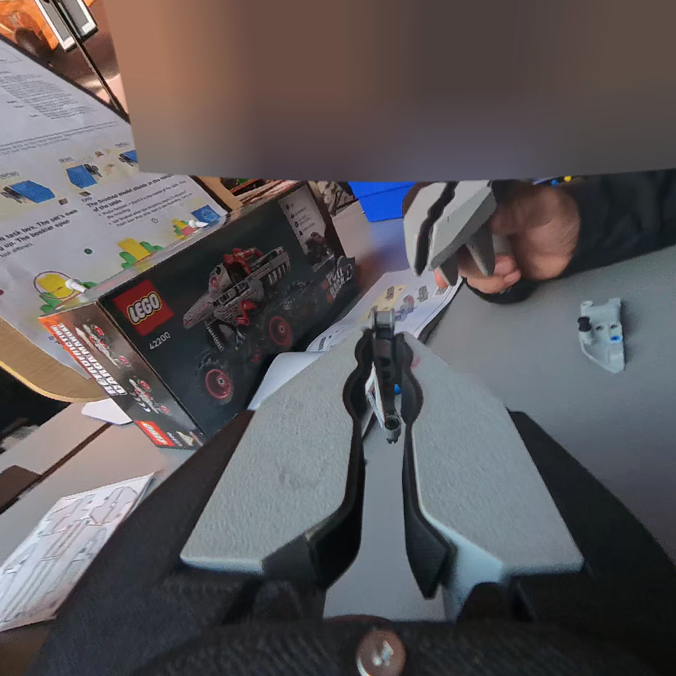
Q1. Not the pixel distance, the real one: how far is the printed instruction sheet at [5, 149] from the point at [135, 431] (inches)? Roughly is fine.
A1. 12

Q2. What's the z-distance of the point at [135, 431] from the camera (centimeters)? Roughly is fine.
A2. 44

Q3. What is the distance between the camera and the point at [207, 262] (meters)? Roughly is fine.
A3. 0.35

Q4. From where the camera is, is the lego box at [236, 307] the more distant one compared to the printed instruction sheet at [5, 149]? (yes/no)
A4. no

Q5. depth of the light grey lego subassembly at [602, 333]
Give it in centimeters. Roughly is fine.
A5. 25

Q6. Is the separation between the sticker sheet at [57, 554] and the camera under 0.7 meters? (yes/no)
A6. yes

